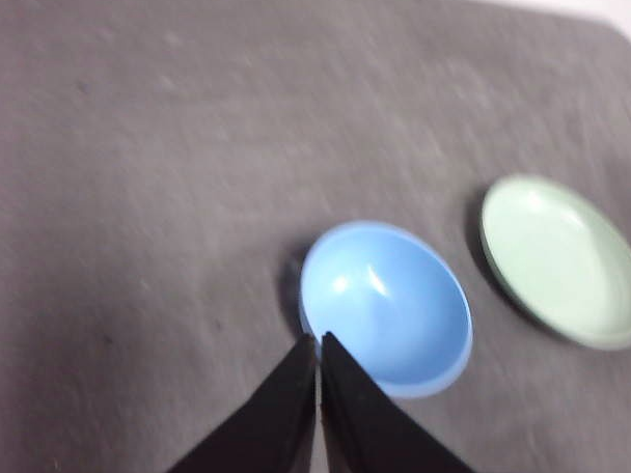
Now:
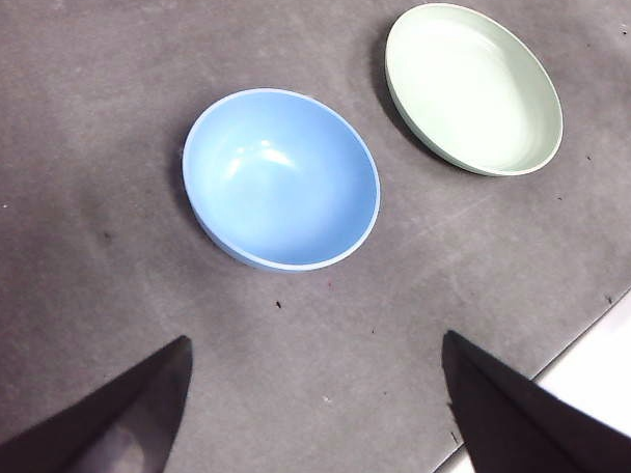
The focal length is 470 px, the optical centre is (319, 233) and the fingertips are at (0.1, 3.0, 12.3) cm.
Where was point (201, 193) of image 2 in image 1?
[312, 306]
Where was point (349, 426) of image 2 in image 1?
out of view
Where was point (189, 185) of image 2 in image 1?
[304, 295]
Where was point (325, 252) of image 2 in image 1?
[415, 381]
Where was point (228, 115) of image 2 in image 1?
[344, 243]
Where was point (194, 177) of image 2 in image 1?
[307, 290]
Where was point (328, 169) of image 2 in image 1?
[424, 306]
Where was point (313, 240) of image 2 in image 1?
[406, 367]
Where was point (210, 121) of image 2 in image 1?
[329, 246]
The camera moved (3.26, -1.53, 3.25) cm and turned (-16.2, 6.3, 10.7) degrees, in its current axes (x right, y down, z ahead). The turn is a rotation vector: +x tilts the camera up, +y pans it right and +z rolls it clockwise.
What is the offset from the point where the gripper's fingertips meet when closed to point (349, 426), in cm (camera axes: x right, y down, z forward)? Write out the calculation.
In image 1: out of view, so can't triangulate
Depth ≈ 32.1 cm
Right of the camera = (x - centre x) * depth / focal length = (349 - 319) * 32.1 / 470 = 2.0 cm
Down from the camera = (y - centre y) * depth / focal length = (426 - 233) * 32.1 / 470 = 13.2 cm
From the fingertips = (right, down, depth) - fingertips = (2.0, 13.2, 32.1) - (0.1, 3.0, 12.3) = (1.9, 10.2, 19.8) cm
Between the fingers? no
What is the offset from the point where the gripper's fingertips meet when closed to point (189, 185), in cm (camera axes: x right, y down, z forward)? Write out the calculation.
In image 1: (304, 295)
Lens distortion: small
Without the rotation = (304, 295) rotated by (16.2, -6.3, -10.7) degrees = (251, 168)
Disparity in x = 251 - 189 = 62 px
Pixels from centre = 251 - 319 = -68 px
Depth = (focal length * move right - pixels from centre * move ahead) / disparity = (470 * 3.26 - (-68) * 3.25) / 62 = (1532.2 - (-221)) / 62 = 1753.2 / 62 = 28.3 cm
Right of the camera = (x - centre x) * depth / focal length = (189 - 319) * 28.3 / 470 = -7.8 cm
Down from the camera = (y - centre y) * depth / focal length = (185 - 233) * 28.3 / 470 = -2.9 cm
From the fingertips = (right, down, depth) - fingertips = (-7.8, -2.9, 28.3) - (0.1, 3.0, 12.3) = (-7.9, -5.9, 16.0) cm
Between the fingers? no
